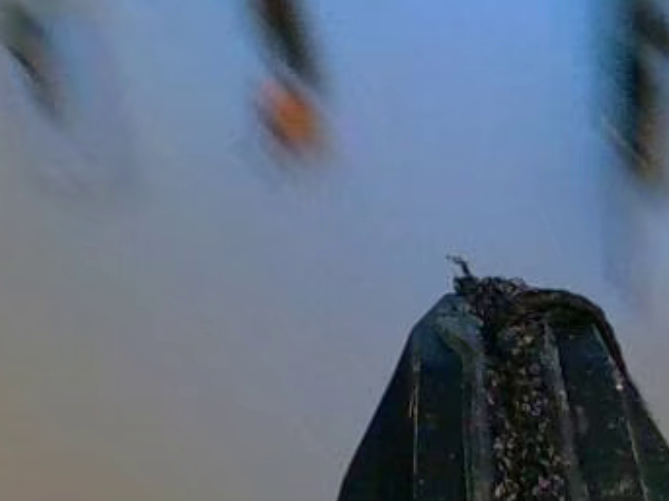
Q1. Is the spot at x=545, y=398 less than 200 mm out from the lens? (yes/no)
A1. yes

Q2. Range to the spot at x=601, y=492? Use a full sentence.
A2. The photo places the spot at x=601, y=492 at a depth of 74 mm.

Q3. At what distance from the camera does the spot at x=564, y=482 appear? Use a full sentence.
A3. Measured from the camera, the spot at x=564, y=482 is 72 mm away.

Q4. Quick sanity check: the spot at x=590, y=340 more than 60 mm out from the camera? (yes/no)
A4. yes

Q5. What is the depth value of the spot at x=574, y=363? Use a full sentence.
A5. The spot at x=574, y=363 appears at a camera distance of 82 mm.

